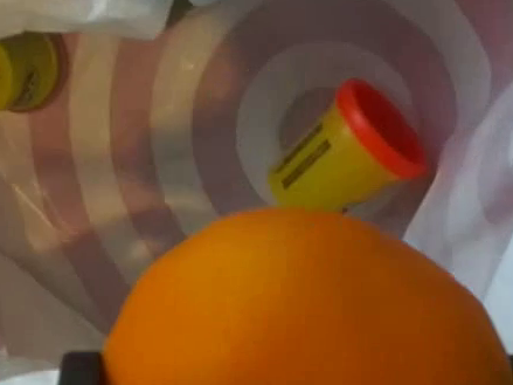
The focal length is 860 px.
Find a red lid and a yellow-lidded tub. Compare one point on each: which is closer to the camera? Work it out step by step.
Red lid: at (387, 131), depth ~ 34.9 cm
Yellow-lidded tub: at (0, 74), depth ~ 39.5 cm
Depths: 34.9 < 39.5
Closer: red lid
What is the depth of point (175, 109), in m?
0.415
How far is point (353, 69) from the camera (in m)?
0.382
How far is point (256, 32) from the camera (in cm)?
39.1
